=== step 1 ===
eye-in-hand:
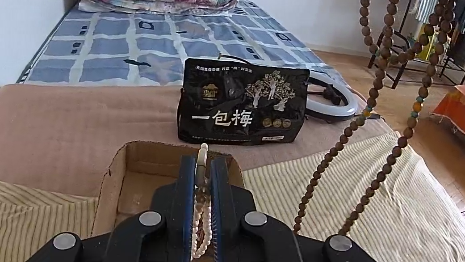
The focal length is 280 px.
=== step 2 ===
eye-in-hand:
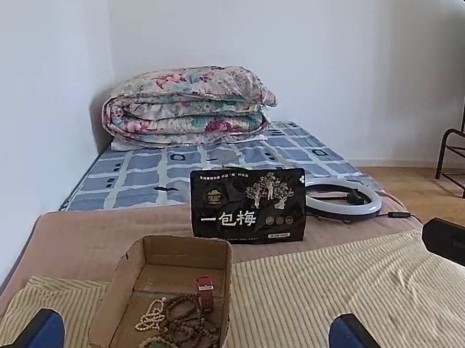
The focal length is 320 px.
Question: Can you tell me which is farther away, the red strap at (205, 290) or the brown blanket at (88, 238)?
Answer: brown blanket

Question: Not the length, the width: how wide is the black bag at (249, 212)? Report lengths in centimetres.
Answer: 15.3

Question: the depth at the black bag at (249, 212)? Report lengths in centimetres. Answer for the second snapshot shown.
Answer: 64.7

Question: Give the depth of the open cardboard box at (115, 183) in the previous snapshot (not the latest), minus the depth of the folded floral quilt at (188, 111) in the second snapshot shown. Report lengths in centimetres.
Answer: -96.2

